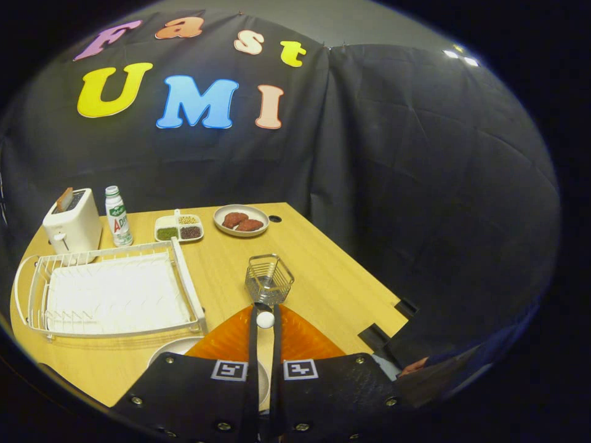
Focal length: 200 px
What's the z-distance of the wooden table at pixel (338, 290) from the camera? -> 0.518 m
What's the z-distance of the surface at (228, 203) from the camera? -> 0.987 m
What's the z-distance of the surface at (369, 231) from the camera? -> 1.085 m
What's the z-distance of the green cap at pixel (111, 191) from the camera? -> 0.321 m
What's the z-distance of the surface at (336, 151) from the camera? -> 1.115 m
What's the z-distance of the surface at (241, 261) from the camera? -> 0.552 m
